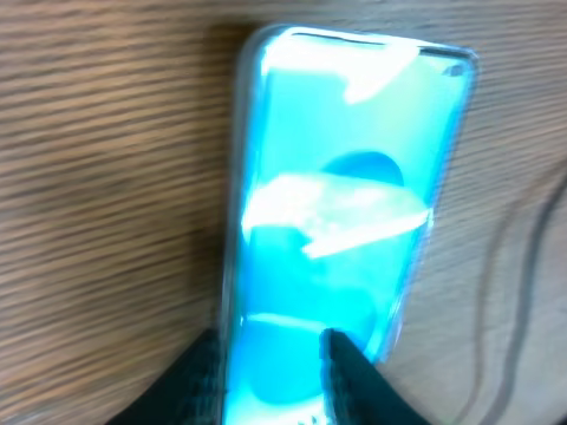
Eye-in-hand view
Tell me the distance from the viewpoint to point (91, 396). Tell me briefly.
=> In camera coordinates, point (91, 396) has a depth of 10.4 centimetres.
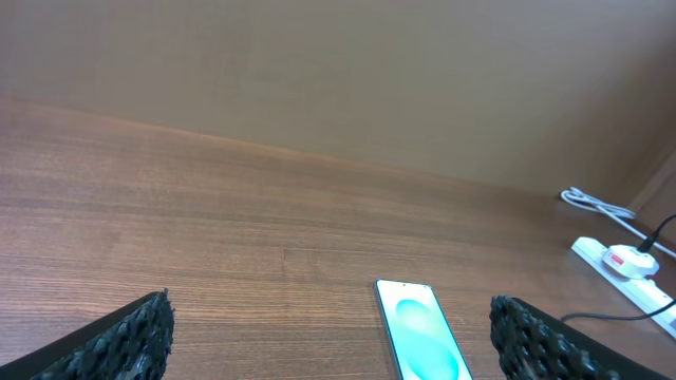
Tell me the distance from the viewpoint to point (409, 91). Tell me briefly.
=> In camera coordinates, point (409, 91) has a depth of 62.7 centimetres.
